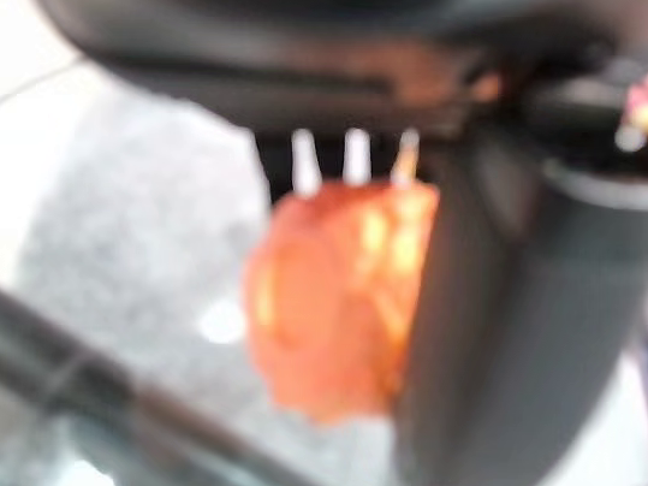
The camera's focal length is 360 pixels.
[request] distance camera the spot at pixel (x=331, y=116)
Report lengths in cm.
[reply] About 7.4 cm from the camera.
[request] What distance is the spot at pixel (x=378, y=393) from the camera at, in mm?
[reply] Looks like 100 mm.
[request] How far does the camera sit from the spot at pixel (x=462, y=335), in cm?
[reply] 6.0 cm from the camera.
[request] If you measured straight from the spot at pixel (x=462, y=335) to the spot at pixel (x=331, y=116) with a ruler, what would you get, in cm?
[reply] Close to 4.9 cm.
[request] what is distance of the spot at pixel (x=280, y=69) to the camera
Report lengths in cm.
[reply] It's about 5.5 cm away.
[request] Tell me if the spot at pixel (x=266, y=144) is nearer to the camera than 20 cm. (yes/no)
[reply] Yes
